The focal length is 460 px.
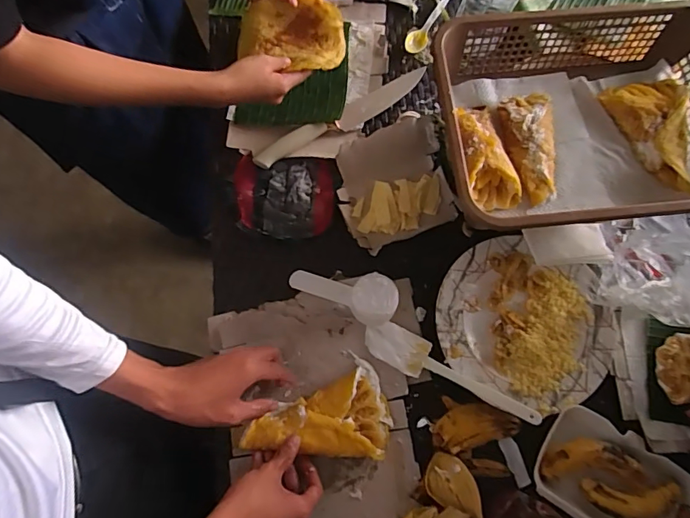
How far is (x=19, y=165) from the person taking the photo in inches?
58.85

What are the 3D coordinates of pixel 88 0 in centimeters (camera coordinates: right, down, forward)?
(-27.0, -27.3, 48.6)

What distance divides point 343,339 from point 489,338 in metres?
0.190

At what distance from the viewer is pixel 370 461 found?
1.865ft

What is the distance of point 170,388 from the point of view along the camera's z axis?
46.3 cm

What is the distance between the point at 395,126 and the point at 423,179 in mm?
84

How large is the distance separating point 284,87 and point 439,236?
0.286 meters

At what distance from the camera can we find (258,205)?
646mm

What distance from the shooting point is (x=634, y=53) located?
1.968 feet

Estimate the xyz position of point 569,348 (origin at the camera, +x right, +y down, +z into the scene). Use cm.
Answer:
(28.7, 11.5, 58.7)

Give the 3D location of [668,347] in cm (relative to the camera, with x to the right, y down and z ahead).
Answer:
(42.3, 11.5, 59.7)

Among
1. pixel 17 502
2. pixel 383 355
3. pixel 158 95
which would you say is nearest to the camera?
pixel 17 502

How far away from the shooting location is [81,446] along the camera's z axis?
44.2 cm

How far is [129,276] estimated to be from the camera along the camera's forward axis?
1.390 m

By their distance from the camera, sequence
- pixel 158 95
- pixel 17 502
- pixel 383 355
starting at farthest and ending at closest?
pixel 383 355 → pixel 158 95 → pixel 17 502

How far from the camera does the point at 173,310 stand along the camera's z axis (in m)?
1.368

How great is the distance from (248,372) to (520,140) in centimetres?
42.3

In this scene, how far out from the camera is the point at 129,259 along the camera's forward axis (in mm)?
1394

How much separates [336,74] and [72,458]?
0.586 meters

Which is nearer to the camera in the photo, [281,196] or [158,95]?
[158,95]

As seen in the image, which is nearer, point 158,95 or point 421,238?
point 158,95

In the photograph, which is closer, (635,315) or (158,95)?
(158,95)

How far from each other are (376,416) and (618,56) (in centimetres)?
56.7
